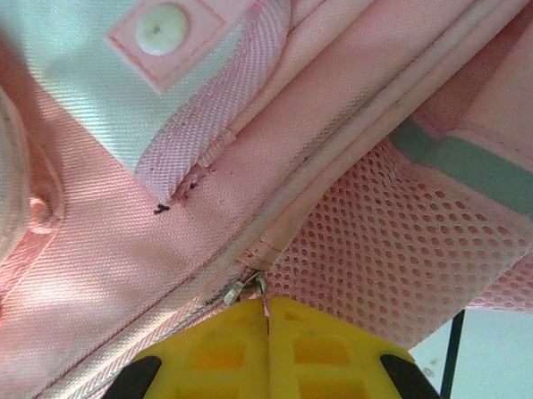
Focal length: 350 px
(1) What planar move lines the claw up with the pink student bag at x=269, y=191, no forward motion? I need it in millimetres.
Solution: right by 1 millimeter, then up by 25 millimeters
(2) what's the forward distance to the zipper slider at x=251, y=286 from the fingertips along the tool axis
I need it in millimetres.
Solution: 18 millimeters
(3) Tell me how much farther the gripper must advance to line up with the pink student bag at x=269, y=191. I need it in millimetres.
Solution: 25 millimeters
